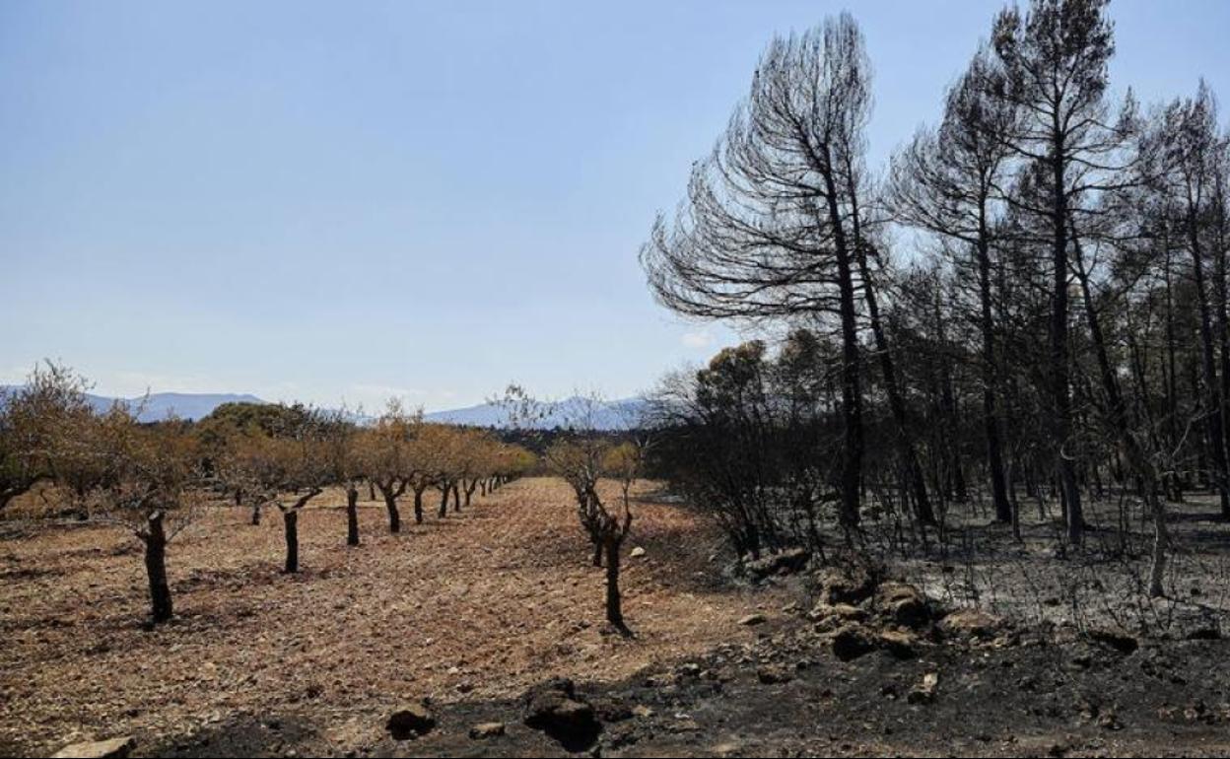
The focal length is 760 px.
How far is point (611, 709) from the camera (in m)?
6.19
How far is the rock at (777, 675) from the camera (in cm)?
704.7
